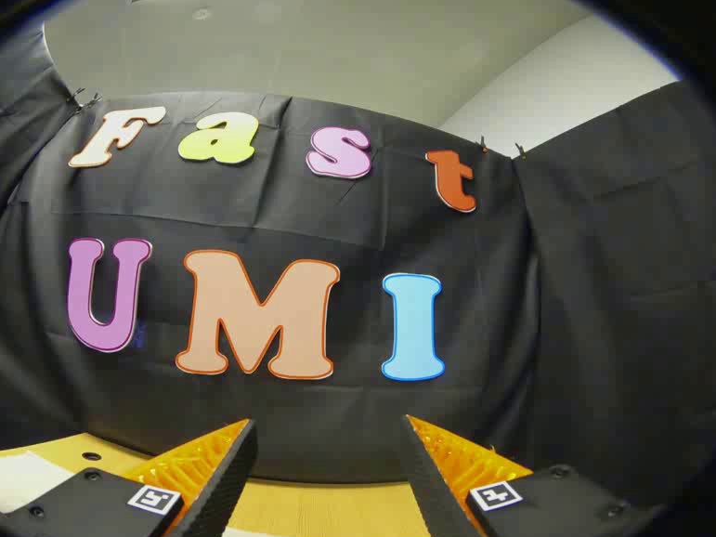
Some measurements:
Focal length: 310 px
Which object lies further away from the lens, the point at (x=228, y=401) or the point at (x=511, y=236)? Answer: the point at (x=511, y=236)
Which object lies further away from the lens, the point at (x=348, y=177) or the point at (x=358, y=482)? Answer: the point at (x=348, y=177)
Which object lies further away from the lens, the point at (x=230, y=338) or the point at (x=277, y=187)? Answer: the point at (x=277, y=187)
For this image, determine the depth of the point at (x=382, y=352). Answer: 74.6 cm
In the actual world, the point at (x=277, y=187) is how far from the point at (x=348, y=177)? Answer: 23.8 cm
